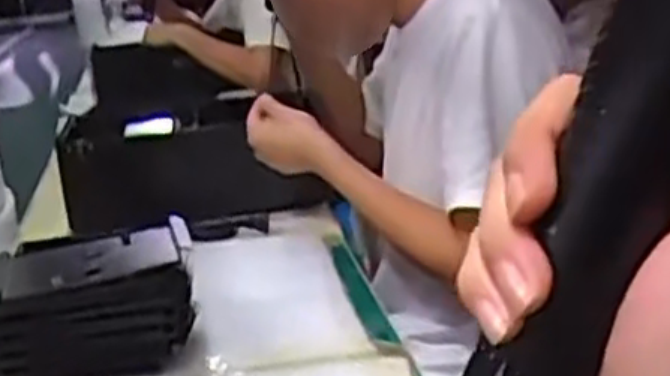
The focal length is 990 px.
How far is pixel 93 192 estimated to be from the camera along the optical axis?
1.322m

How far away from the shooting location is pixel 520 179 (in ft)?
0.863

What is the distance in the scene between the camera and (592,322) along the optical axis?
0.265 m

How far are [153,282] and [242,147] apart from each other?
38.3 centimetres

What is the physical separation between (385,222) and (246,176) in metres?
0.202

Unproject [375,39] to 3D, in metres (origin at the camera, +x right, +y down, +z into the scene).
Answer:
(0.058, -0.212, 1.426)

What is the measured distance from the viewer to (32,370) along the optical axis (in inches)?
35.24

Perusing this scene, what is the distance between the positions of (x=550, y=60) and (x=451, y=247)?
23.3 centimetres

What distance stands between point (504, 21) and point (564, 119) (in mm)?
763

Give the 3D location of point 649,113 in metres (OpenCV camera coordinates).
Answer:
(0.105, -0.025, 0.336)

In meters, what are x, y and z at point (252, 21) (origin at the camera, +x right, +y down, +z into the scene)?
(-0.171, -0.344, 2.046)

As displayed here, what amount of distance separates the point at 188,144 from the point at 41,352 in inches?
19.38

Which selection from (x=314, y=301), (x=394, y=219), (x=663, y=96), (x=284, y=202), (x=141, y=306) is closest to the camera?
(x=663, y=96)

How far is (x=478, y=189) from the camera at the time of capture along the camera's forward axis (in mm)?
1017

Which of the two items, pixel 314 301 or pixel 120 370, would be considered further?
pixel 314 301

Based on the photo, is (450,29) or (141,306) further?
(450,29)

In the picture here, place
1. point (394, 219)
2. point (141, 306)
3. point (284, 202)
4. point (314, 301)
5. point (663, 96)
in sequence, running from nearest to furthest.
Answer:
point (663, 96) → point (141, 306) → point (314, 301) → point (394, 219) → point (284, 202)

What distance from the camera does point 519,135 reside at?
0.268m

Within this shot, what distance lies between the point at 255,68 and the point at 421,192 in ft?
3.372

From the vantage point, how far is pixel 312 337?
40.26 inches

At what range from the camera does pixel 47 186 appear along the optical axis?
1.327 meters

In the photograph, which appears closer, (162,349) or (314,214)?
(162,349)

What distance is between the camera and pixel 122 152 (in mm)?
1416
